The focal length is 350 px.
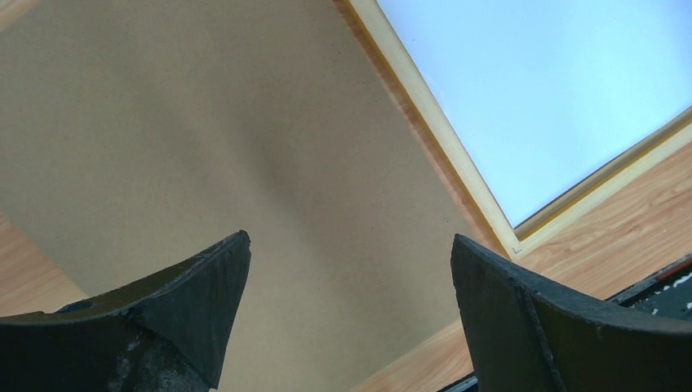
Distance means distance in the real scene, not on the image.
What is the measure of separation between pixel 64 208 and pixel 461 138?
33.2cm

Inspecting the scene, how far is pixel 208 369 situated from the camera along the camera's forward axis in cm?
10.6

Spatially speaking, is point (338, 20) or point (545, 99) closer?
point (338, 20)

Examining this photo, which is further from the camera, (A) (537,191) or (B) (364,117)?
(A) (537,191)

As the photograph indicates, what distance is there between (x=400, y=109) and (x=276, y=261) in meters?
0.169

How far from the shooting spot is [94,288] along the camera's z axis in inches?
11.88

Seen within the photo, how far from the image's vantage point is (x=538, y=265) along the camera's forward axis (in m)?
0.344

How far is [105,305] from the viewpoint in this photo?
7.4 centimetres

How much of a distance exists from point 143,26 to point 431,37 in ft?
0.718

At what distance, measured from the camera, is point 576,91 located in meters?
0.300

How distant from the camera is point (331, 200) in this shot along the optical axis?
0.304 metres

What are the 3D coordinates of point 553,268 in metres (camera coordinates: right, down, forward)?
(0.199, 0.068, 0.346)

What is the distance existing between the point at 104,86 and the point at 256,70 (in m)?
0.116

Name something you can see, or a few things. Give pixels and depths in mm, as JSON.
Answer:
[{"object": "panel", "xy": [204, 122], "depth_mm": 279}]

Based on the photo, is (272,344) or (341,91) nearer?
(341,91)

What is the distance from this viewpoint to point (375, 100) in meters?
0.289

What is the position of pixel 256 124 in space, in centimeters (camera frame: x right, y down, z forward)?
(-7.7, -6.0, 28.4)

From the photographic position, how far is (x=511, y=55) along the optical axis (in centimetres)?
28.8
